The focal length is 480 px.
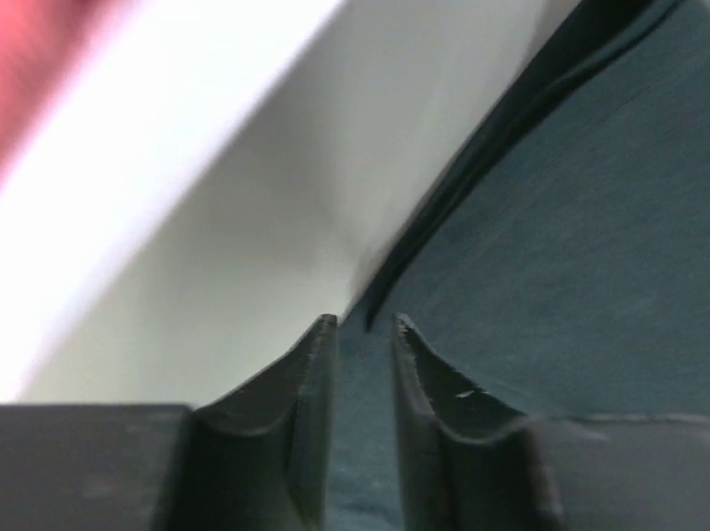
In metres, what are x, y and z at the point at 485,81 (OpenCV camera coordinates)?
(0.040, -0.056, 0.144)

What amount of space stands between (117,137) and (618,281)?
0.177 m

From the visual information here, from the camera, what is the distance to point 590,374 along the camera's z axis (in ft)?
0.636

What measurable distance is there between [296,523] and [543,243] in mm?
132

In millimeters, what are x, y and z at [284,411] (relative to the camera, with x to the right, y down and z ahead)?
(-11, 23, 76)

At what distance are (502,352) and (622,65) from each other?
106mm

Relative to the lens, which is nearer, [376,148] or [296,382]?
[296,382]

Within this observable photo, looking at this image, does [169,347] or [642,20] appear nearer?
[642,20]

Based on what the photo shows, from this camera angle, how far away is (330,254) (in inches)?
6.42

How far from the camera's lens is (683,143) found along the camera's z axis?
0.154m

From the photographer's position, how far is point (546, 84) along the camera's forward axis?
0.470ft

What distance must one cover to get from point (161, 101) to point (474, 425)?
12.2cm

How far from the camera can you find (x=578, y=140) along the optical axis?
15.1 centimetres

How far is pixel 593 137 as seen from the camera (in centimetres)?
15.1

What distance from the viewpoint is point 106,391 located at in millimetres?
179

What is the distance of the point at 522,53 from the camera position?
0.141 m

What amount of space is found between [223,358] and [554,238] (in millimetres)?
127

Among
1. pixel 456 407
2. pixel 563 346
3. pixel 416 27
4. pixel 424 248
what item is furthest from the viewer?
pixel 563 346

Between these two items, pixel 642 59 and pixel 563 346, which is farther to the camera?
pixel 563 346

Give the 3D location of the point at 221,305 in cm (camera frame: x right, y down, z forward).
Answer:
(-4.7, 1.4, 16.7)

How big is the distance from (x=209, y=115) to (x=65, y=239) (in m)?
0.062

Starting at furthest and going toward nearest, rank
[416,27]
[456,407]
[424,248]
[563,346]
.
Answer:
[563,346]
[424,248]
[416,27]
[456,407]

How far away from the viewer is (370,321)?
17.4cm
